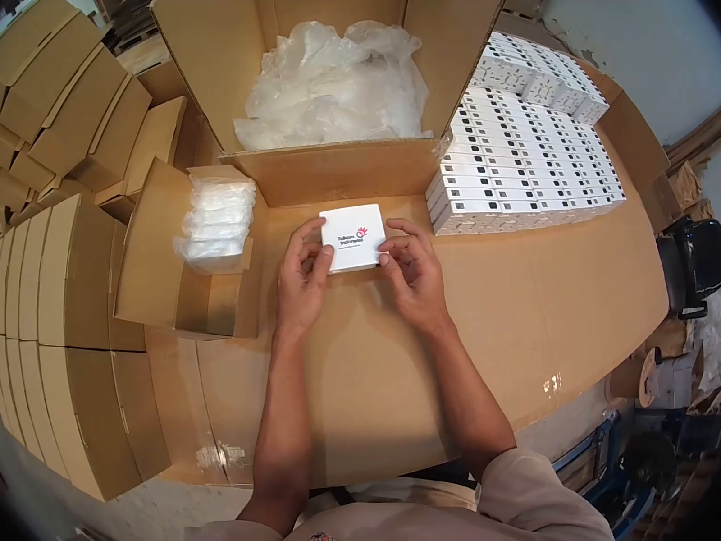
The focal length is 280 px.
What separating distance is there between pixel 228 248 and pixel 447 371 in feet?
1.073

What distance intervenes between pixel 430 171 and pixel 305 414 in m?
0.391

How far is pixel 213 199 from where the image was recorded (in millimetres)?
326

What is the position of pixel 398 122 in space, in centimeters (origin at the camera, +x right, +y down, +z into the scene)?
(6.7, -25.1, 42.0)

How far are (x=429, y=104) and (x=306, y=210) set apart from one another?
10.34 inches

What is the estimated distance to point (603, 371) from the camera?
0.430 m

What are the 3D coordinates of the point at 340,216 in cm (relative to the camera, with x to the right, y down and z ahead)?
(-2.8, -7.3, 37.2)

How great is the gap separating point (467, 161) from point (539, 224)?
0.211 metres

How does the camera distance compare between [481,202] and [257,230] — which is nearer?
[481,202]

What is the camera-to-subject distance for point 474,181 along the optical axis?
386mm

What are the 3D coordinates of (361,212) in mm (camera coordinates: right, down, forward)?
(2, -80, 377)

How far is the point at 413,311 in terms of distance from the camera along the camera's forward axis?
13.17 inches

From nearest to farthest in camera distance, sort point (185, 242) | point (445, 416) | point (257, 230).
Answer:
point (185, 242)
point (445, 416)
point (257, 230)

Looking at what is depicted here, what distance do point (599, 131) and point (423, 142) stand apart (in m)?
0.814

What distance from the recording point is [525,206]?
0.385m

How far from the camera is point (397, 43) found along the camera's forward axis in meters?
0.357

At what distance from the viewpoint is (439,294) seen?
1.144 feet

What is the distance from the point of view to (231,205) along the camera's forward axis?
0.331 meters

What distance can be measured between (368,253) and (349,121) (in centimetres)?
21.8

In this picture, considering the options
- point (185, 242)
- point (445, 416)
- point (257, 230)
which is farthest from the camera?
point (257, 230)

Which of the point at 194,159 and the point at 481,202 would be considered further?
the point at 194,159

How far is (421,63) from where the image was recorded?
0.338 m
